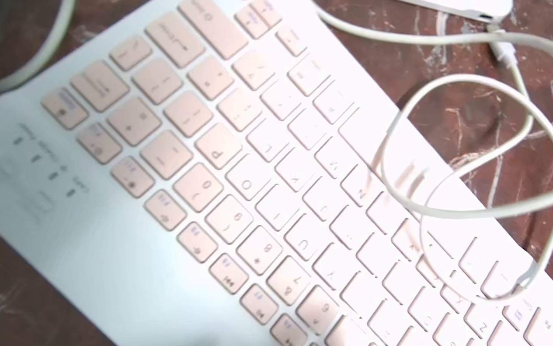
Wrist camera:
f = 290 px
Is pixel (80, 258) nearer than 200 millimetres to the camera or not?
A. No
B. Yes

B

Any idea how far pixel (33, 176) is from pixel (444, 22)?
A. 113 millimetres
B. 208 millimetres

B

Which of these is closer to the viewer: pixel (432, 23) or pixel (300, 67)?
A. pixel (300, 67)
B. pixel (432, 23)

A

How far is pixel (444, 22) from me, looking through this camera?
A. 167 millimetres
B. 53 millimetres
C. 94 millimetres
D. 295 millimetres

A

How far back from the lens is pixel (33, 176)?
A. 27 millimetres
B. 120 millimetres
C. 73 millimetres
D. 44 millimetres

B

What's the spatial distance between pixel (121, 14) and pixel (300, 67)?
A. 120 millimetres
B. 79 millimetres
C. 275 millimetres
D. 181 millimetres

B

Which lies at the greater depth: pixel (254, 333) or pixel (121, 14)?
A. pixel (254, 333)
B. pixel (121, 14)

B

Next, the distance between pixel (432, 23) and pixel (254, 333).
A. 89 millimetres
B. 179 millimetres
C. 44 millimetres

B

